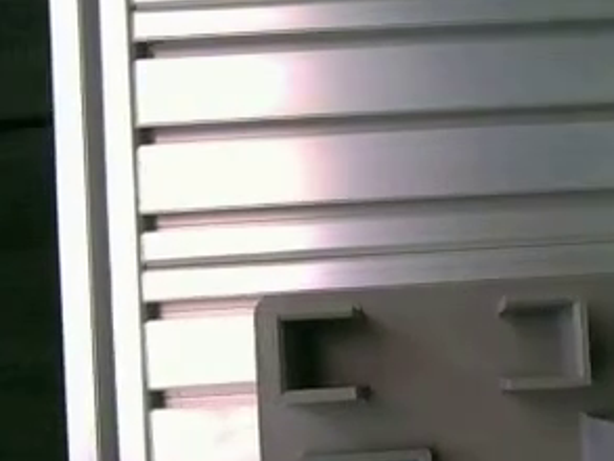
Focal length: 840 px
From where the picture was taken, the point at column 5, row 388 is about one hundred twenty-eight centimetres away.
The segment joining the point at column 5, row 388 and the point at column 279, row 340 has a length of one hundred six centimetres.
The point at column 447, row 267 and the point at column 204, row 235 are eleven centimetres apart.
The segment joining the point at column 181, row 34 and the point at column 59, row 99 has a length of six centimetres.
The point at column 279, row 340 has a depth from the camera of thirty-three centimetres.
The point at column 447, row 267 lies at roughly thirty-seven centimetres from the camera.
